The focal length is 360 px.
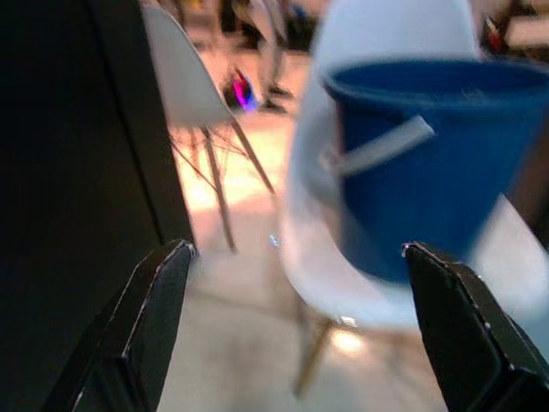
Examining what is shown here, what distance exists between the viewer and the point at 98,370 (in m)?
0.065

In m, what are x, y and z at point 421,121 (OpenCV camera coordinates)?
(0.155, -0.089, 0.379)

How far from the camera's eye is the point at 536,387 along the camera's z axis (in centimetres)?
6.3

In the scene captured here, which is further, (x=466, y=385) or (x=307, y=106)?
(x=307, y=106)

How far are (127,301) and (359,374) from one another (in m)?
0.902

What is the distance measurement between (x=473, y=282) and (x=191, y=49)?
3.007ft

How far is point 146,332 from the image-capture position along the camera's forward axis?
7.6cm

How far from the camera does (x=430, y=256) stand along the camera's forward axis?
0.097 metres

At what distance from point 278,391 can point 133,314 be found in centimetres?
87.8

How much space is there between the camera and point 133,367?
0.231ft

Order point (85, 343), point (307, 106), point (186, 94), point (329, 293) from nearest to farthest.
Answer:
point (85, 343)
point (329, 293)
point (307, 106)
point (186, 94)

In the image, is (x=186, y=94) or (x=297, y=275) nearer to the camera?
(x=297, y=275)

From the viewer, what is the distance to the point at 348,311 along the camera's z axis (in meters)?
0.526

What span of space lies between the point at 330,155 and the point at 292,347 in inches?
23.57

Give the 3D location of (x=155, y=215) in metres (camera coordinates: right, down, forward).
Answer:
(-0.308, 0.025, 0.941)

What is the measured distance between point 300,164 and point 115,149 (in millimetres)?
419

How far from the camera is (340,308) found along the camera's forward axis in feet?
1.736

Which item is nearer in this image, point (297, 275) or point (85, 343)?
point (85, 343)

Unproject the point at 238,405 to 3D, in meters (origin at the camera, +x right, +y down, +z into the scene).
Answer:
(-0.083, 0.458, 0.827)

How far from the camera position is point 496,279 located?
543 millimetres

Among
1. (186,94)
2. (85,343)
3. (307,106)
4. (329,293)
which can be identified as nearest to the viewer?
(85,343)

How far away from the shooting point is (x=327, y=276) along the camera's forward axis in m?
0.573

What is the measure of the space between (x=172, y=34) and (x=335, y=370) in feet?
2.922
